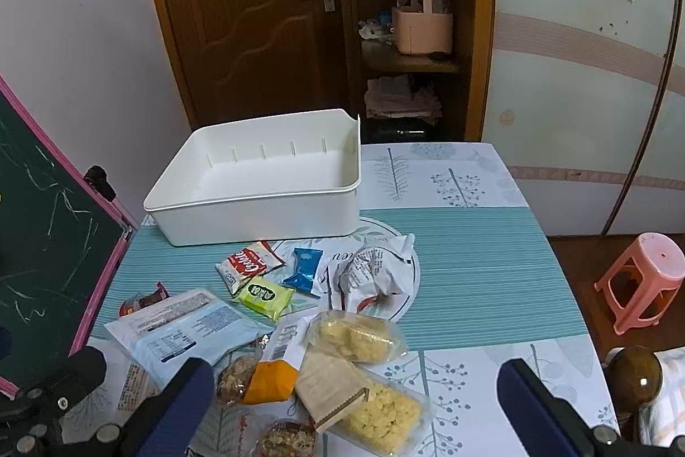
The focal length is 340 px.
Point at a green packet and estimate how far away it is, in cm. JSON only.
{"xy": [268, 299], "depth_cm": 38.4}
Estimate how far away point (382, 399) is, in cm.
28.9
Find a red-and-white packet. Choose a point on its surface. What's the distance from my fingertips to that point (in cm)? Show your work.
Where the fingertips would meet: at (357, 355), depth ~ 12.9 cm
Red-and-white packet: at (252, 261), depth ~ 42.2 cm
Forward = object depth - fingertip depth = 42.2 - 12.9 = 29.3 cm
Right of the fingertips ~ -13.1 cm
Down from the fingertips ~ -3.6 cm
Straight-line distance = sqrt(forward**2 + right**2 + down**2) = sqrt(29.3**2 + (-13.1)**2 + (-3.6)**2) = 32.3 cm
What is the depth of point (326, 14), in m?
1.200
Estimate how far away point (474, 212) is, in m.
0.483
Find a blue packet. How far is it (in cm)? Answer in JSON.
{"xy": [308, 258], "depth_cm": 41.4}
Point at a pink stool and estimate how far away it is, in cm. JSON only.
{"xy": [646, 266], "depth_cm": 82.8}
